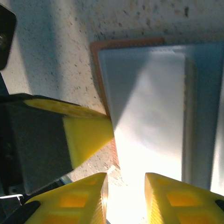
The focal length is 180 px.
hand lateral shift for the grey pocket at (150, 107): right: 1.2 centimetres
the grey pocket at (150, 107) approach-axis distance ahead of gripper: 1.2 centimetres
